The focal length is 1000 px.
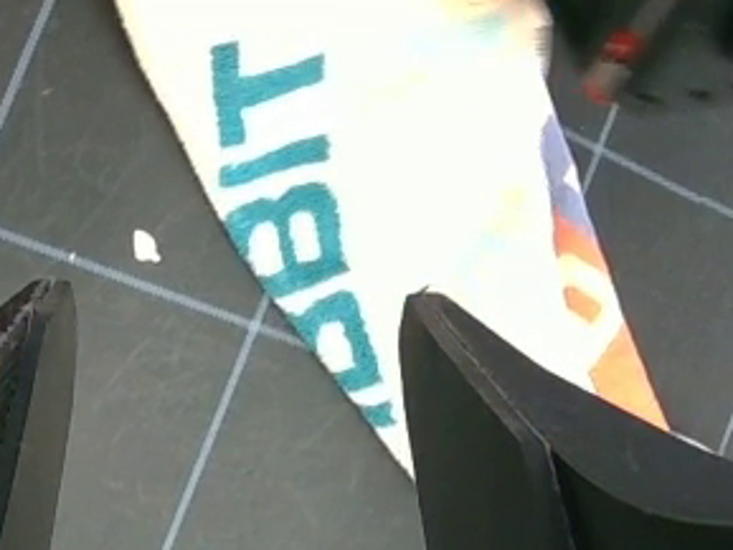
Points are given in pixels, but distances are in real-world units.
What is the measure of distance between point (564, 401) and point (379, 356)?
0.25m

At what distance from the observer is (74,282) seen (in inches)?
12.25

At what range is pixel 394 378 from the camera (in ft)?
1.17

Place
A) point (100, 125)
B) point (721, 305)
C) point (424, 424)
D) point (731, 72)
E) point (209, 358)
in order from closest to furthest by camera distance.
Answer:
point (424, 424) → point (731, 72) → point (100, 125) → point (209, 358) → point (721, 305)

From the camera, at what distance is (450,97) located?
0.34 meters

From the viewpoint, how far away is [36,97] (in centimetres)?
29.8

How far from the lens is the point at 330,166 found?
33.3 cm

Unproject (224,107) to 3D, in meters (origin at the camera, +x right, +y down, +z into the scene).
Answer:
(-0.046, -0.054, 0.316)

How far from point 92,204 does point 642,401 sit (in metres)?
0.23

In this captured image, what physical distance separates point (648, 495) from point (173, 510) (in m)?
0.28

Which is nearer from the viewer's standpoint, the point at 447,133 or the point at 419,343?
the point at 419,343

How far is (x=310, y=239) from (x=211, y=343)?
0.158ft

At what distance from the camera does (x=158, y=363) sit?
1.072 feet

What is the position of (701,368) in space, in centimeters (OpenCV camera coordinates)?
(13.4, 3.7, 42.3)

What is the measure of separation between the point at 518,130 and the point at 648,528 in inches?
11.91

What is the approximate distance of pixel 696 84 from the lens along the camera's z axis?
25.4 cm

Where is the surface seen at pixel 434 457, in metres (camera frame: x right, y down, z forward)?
(0.008, 0.023, 0.128)

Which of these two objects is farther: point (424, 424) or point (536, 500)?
point (424, 424)

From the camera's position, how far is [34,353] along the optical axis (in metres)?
0.12

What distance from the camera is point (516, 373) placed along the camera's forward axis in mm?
111

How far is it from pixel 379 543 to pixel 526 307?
0.330 feet

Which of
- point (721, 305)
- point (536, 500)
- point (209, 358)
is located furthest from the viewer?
point (721, 305)
